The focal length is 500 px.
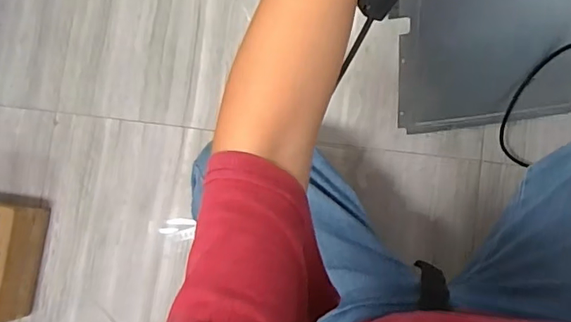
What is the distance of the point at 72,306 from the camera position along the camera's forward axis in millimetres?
992

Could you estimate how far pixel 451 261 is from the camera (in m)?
0.851

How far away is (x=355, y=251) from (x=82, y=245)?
60.3 cm

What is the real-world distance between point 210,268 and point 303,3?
0.527 feet

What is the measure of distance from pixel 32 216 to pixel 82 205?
0.082 meters

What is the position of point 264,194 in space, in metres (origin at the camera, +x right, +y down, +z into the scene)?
(-0.011, 0.019, 0.289)

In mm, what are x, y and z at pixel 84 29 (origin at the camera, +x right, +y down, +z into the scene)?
(-390, -259, 1001)

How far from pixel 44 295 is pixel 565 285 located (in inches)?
35.50

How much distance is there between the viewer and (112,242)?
100.1cm

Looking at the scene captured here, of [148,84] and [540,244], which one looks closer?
[540,244]

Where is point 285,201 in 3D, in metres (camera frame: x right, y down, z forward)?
(0.001, 0.023, 0.297)

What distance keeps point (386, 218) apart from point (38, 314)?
67.7cm

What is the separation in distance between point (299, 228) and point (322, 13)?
13.3 centimetres

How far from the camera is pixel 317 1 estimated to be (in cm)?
29.4

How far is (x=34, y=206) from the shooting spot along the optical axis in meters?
0.992

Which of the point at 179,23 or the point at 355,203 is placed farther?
the point at 179,23

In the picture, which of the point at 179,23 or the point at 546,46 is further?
the point at 179,23

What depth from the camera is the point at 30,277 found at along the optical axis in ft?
3.249

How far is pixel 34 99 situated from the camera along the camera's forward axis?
3.351ft

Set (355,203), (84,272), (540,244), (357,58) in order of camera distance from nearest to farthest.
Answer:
(540,244) → (355,203) → (357,58) → (84,272)

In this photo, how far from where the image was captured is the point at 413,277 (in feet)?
2.020

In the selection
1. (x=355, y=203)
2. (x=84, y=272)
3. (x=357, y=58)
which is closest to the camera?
(x=355, y=203)

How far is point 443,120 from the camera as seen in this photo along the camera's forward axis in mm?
787
